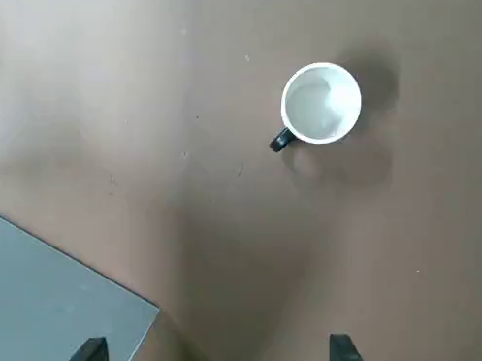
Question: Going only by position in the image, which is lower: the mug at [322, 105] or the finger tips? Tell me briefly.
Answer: In the image, the finger tips appear lower than the mug at [322, 105].

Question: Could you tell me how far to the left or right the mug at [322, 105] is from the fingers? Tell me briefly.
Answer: Should be 11.9 cm to the right.

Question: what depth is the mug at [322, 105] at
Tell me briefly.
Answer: 52.8 cm, roughly.

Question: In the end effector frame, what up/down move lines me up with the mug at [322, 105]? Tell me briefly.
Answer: Moving 15.4 cm up aligns it.

